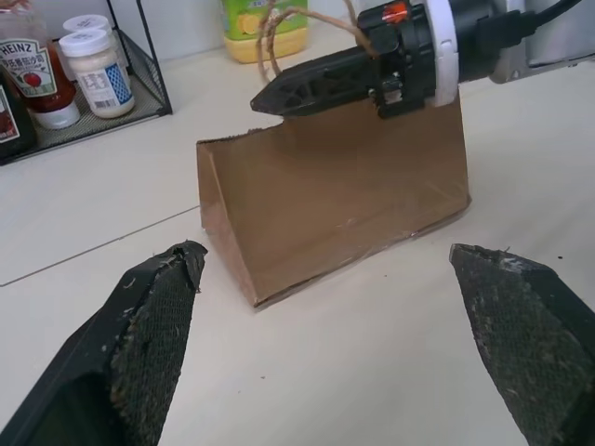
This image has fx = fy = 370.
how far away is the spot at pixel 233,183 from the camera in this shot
22.4 cm
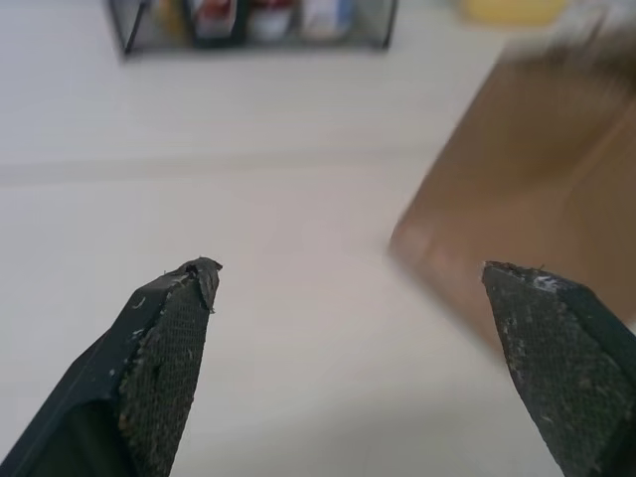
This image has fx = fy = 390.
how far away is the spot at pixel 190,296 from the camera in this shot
8.5 cm
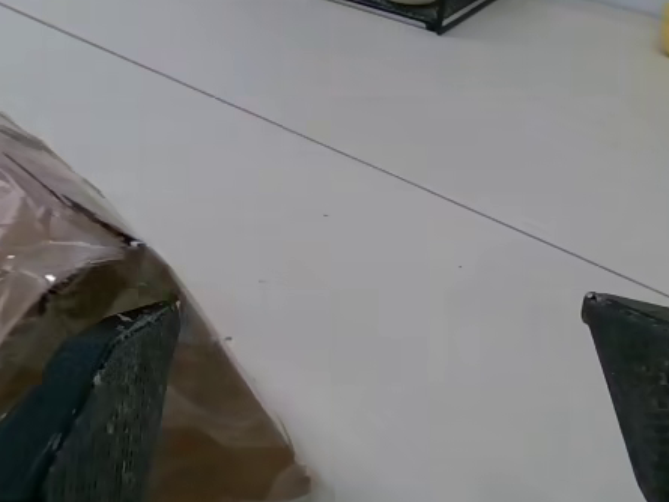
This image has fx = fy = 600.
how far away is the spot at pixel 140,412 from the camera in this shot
8.2 cm
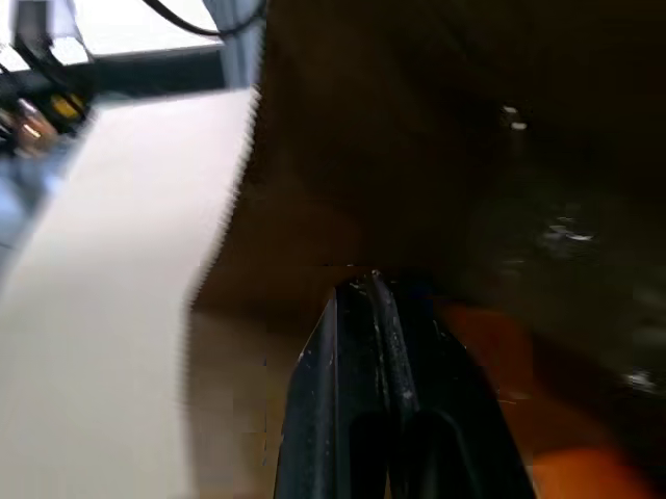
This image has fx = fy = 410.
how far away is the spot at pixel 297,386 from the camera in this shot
6.9 cm
